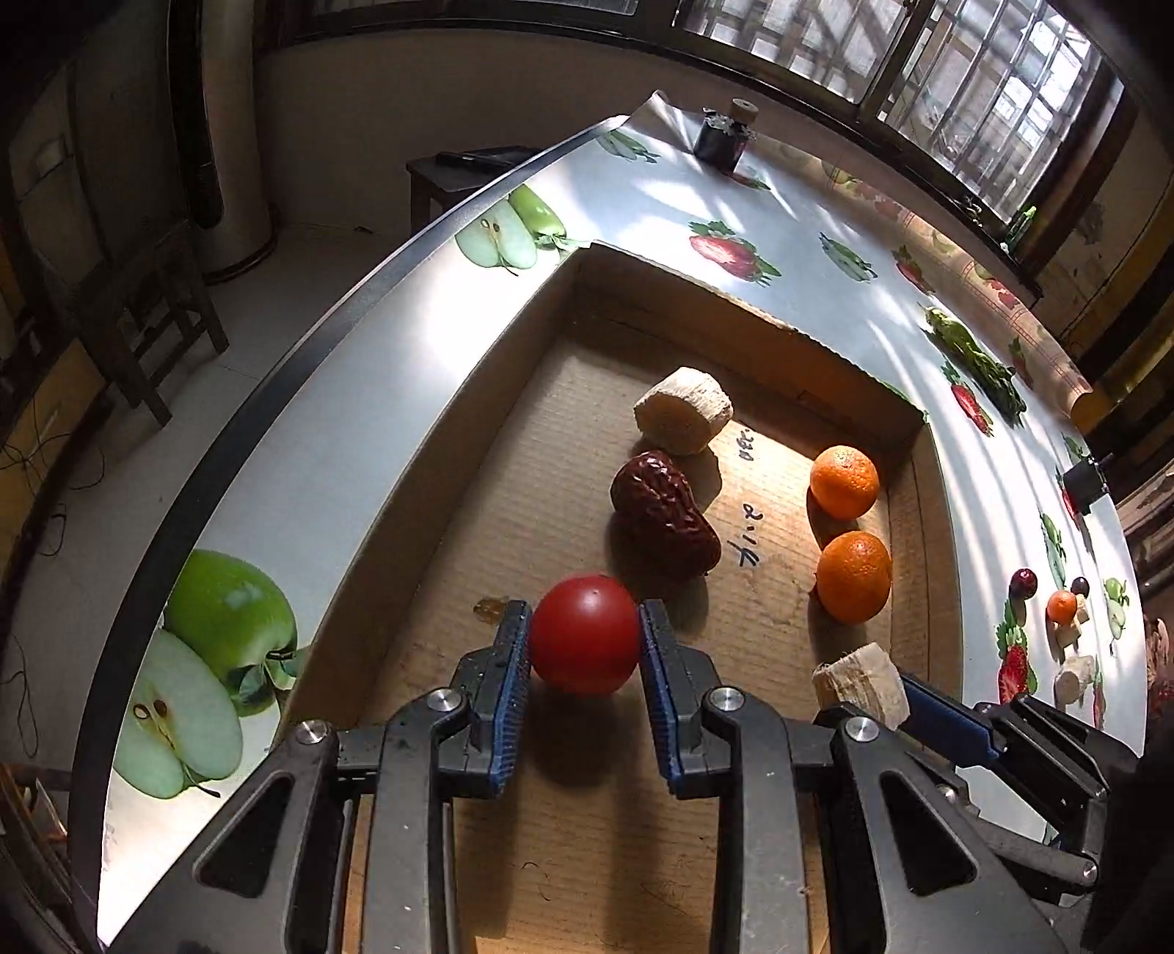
Prompt: Which would a tape measure from the camera show a smaller reading for, the dark jar or the red tomato at pixel (584, 643)? Return JSON.
Response: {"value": "the red tomato"}

Prompt: Which of the red tomato at pixel (584, 643) or the dark jar could the wrist camera touch with a longer straight move? Return JSON.
Response: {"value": "the dark jar"}

